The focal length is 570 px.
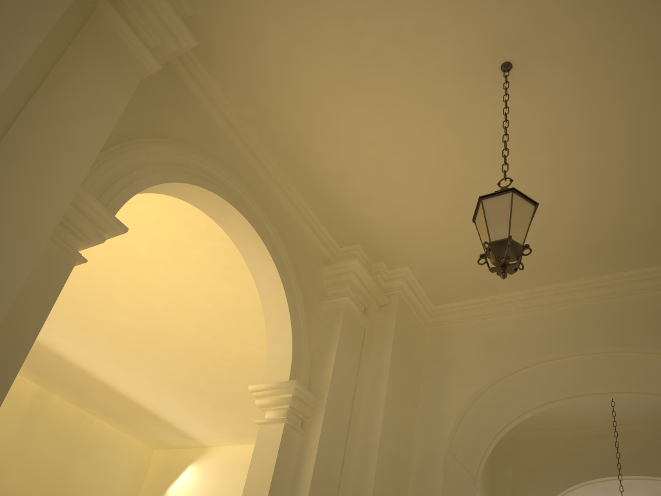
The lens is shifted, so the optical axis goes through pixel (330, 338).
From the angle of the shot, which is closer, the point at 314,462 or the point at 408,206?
the point at 314,462

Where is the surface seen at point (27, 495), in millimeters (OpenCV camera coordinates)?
(-7457, 3872, 13909)

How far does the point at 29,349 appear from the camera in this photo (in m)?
3.87

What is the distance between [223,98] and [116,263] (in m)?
4.22

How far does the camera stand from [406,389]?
7.80m

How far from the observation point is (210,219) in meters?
8.00

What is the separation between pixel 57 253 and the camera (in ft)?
13.6

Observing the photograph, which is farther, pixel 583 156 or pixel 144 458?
pixel 144 458

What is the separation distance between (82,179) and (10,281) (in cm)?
101

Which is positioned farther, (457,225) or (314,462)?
(457,225)

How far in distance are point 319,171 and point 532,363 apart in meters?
3.79

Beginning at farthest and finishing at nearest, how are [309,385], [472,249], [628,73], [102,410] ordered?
1. [102,410]
2. [472,249]
3. [309,385]
4. [628,73]

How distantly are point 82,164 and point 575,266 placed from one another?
19.7 feet

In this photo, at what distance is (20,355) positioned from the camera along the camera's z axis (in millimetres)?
3811

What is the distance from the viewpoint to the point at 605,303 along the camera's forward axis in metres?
7.46

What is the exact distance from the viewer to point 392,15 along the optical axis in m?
5.09

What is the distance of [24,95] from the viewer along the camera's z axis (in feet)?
12.7

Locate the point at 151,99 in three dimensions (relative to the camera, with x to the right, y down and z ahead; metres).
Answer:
(-1.69, -2.25, 5.33)

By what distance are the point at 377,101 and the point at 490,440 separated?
16.9ft

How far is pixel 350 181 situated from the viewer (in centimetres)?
683

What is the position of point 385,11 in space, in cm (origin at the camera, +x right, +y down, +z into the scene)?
(49, -293, 508)

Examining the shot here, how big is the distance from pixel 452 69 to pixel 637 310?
3.94 metres

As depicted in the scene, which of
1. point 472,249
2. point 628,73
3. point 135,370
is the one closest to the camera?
point 628,73
